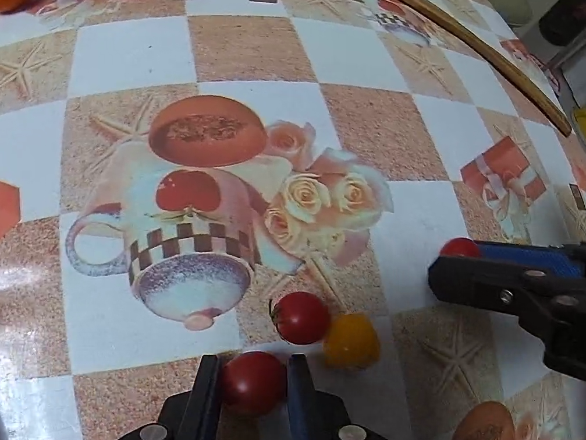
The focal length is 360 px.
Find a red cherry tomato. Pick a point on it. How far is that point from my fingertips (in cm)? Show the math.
Where the fingertips would meet: pixel (253, 366), depth ≈ 13.1 cm
Red cherry tomato: pixel (252, 380), depth ≈ 11.0 cm
Forward = object depth − fingertip depth = 11.0 − 13.1 = -2.1 cm
Right of the fingertips ≈ 0.0 cm
Down from the fingertips ≈ -0.1 cm
Straight-line distance = √(forward² + right² + down²) = √((-2.1)² + 0.0² + (-0.1)²) = 2.1 cm
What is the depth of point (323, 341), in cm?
13.2
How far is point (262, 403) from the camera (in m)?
0.110
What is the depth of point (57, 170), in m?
0.135
